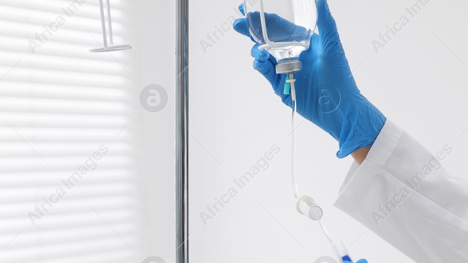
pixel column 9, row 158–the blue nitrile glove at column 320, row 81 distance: 32.0 cm
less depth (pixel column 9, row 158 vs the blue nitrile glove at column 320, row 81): pixel column 9, row 158
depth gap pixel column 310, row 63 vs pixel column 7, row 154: 9.8 cm
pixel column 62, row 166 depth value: 61.1 cm
